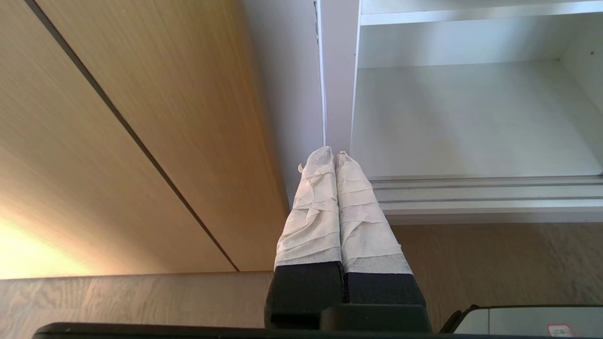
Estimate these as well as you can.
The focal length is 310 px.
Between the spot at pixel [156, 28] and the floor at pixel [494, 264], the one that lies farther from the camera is the floor at pixel [494, 264].
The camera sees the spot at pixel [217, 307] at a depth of 72.1 cm.
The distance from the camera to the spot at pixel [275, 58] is 38.9 cm.
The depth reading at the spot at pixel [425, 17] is 47.2 cm.
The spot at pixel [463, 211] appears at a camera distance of 75.8 cm.
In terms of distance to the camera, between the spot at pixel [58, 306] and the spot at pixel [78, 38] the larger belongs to the spot at pixel [58, 306].
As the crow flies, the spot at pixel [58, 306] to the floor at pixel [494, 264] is 105.5 cm.
